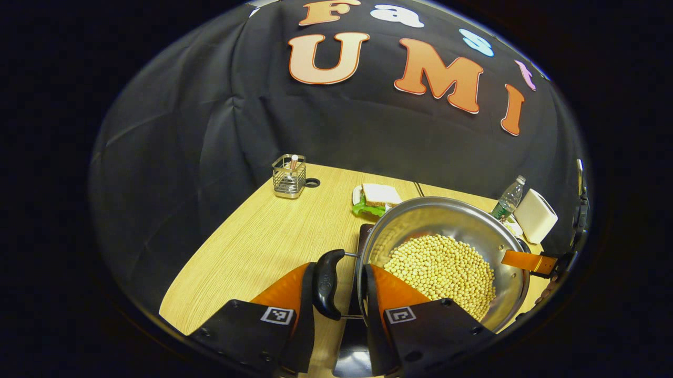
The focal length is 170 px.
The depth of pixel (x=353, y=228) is thirty-seven centimetres.
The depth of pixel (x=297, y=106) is sixty-two centimetres.
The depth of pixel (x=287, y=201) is forty-four centimetres.
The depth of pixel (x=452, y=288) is fourteen centimetres.
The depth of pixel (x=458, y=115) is forty-eight centimetres.
